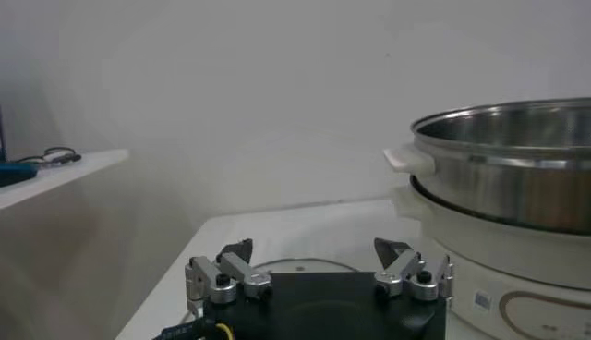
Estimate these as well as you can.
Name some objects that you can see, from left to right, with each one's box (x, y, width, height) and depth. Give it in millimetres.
- blue object: [0, 164, 37, 24]; 441 mm
- black cable: [13, 147, 69, 21]; 585 mm
- stainless steel steamer pot: [384, 98, 207, 137]; 245 mm
- white electric cooker: [393, 186, 198, 154]; 275 mm

